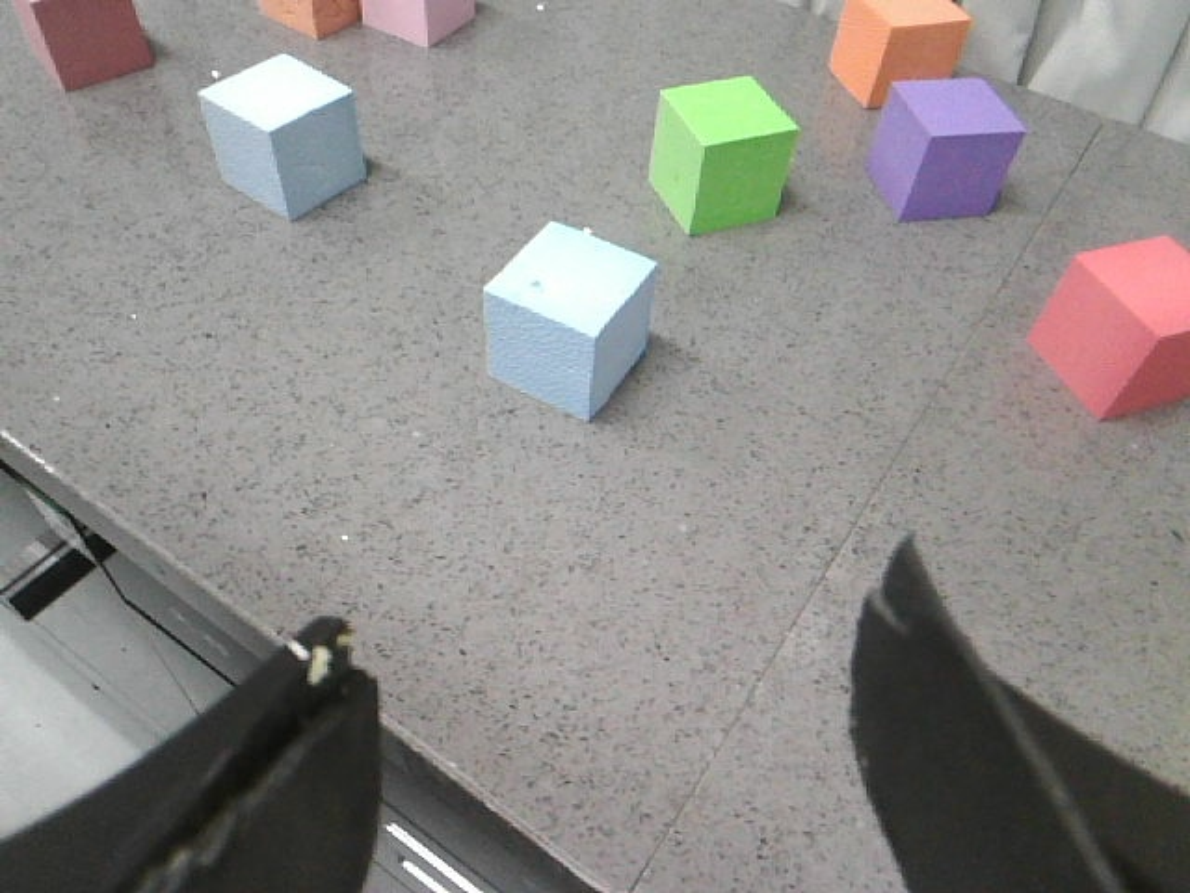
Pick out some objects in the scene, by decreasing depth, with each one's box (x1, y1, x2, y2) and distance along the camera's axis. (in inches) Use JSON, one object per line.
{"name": "orange cube", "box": [829, 0, 972, 108], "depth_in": 24.4}
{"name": "purple cube", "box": [866, 78, 1026, 221], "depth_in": 20.8}
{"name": "green cube", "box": [649, 76, 800, 234], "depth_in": 19.9}
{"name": "light blue cube", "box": [199, 54, 366, 220], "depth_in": 19.5}
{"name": "pink cube", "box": [1028, 236, 1190, 419], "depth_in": 17.5}
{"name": "light blue cube", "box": [483, 221, 658, 420], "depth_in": 16.0}

